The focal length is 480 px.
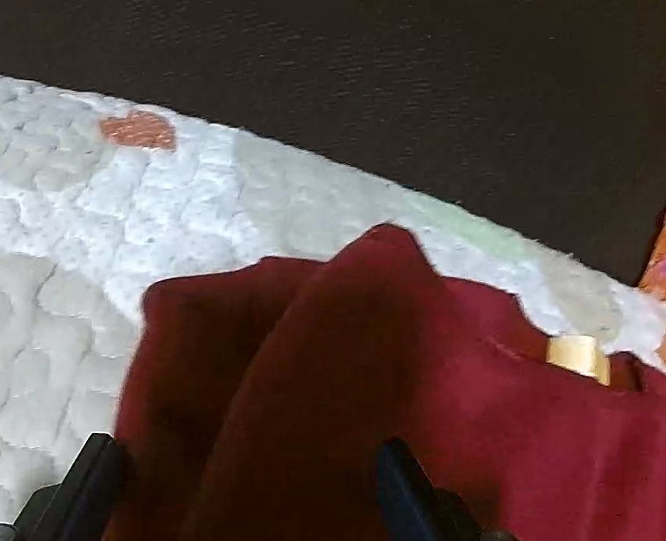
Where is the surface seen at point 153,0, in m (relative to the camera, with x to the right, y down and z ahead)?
(-0.085, -0.145, 0.210)

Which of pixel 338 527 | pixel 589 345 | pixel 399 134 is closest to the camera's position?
pixel 338 527

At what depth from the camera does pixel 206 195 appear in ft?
0.644

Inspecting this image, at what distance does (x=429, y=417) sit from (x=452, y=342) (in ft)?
0.084

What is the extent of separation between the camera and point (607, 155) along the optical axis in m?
0.252

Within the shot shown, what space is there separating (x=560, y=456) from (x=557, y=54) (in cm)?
19.4

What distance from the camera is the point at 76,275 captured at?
0.496ft

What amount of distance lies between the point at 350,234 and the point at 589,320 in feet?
0.493

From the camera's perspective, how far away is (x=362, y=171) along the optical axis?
0.877ft

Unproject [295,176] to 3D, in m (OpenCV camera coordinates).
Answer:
(-0.017, -0.046, 0.230)

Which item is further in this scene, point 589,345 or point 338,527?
point 589,345

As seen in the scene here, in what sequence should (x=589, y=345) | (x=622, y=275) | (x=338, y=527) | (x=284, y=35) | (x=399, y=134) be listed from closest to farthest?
(x=338, y=527), (x=589, y=345), (x=284, y=35), (x=399, y=134), (x=622, y=275)

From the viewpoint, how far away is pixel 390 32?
221 mm

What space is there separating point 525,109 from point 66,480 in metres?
0.265

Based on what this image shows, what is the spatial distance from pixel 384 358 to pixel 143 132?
0.532ft

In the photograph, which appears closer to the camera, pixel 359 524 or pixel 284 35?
pixel 359 524

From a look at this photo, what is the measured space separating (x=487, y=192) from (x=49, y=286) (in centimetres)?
24.0

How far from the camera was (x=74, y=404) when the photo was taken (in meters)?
0.128

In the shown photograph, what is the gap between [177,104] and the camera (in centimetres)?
24.7

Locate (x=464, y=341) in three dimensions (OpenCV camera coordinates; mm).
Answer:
(42, 21, 148)

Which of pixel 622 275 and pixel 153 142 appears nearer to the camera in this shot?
pixel 153 142

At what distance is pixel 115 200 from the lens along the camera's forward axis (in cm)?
17.7

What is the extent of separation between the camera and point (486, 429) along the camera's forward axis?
0.139 m
